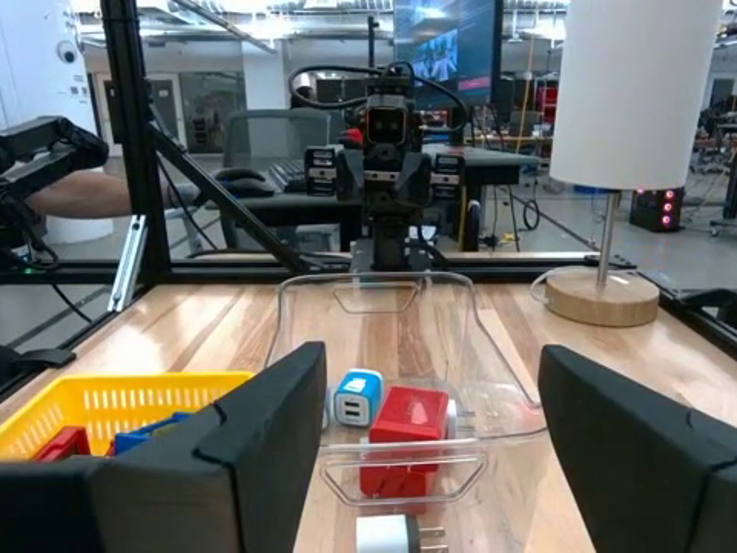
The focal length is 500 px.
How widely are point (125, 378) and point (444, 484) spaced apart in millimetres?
253

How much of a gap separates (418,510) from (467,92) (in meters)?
0.959

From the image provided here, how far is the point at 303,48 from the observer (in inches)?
170.45

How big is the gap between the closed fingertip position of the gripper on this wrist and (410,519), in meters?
0.200

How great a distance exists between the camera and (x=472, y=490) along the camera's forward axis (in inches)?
13.57

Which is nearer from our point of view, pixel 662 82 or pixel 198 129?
pixel 662 82

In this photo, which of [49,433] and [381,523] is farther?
[49,433]

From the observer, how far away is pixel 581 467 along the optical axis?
8.5 cm

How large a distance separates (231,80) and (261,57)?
1.107 feet

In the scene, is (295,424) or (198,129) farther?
(198,129)

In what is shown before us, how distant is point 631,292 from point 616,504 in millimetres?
628

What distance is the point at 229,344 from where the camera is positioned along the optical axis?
0.580 metres

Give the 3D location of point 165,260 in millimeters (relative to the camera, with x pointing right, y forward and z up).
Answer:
(-316, 785, 25)

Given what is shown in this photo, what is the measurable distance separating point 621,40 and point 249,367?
52.8 centimetres

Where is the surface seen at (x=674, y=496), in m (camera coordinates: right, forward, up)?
(0.039, 0.061, -0.028)

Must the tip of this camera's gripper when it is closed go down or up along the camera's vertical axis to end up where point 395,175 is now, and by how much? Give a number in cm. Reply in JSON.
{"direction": "up", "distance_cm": 13.6}

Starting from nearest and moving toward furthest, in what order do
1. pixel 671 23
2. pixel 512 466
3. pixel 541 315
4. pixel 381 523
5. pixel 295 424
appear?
1. pixel 295 424
2. pixel 381 523
3. pixel 512 466
4. pixel 671 23
5. pixel 541 315

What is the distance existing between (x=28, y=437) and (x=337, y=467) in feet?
0.701

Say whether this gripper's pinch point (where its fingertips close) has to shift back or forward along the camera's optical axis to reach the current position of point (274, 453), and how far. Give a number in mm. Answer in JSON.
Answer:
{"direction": "back", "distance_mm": 36}

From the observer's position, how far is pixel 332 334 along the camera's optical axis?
0.603 metres

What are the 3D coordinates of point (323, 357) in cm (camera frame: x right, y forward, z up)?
(-0.9, 10.1, -1.6)

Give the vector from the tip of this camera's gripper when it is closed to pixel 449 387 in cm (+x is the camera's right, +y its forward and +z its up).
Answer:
(6.4, 37.1, -8.9)

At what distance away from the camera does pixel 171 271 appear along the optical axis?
79.7 centimetres

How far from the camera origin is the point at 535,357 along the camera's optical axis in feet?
1.756

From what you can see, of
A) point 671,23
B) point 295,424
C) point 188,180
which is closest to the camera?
point 295,424

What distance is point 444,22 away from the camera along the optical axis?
1165 mm

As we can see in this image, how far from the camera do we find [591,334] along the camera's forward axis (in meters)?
0.588
